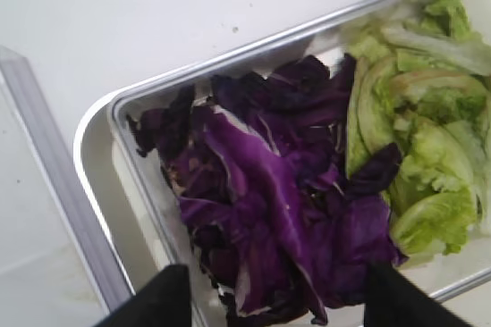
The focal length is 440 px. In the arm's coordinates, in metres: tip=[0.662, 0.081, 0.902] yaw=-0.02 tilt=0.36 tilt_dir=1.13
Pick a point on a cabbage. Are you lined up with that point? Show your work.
Cabbage: pixel (275, 214)
Spot straight below the gripper: (250, 248)
Offset right in the image ≈ 0.012 m
Offset up in the image ≈ 0.015 m
Image right, in the arm's axes = (cos(yaw), sin(yaw)) = (cos(-0.02), sin(-0.02)) = (1.000, -0.020)
Image up, in the arm's axes = (-sin(yaw), cos(yaw)) = (0.020, 1.000)
Move = offset right × image right + offset up × image up = 0.012 × (1.000, -0.020) + 0.015 × (0.020, 1.000) = (0.012, 0.015) m
New position = tip + move = (0.662, 0.081) + (0.012, 0.015) = (0.674, 0.096) m
Distance to move = √(0.012² + 0.015²) = 0.019 m
Lined up (within 0.02 m)? 0.019 < 0.02, so yes
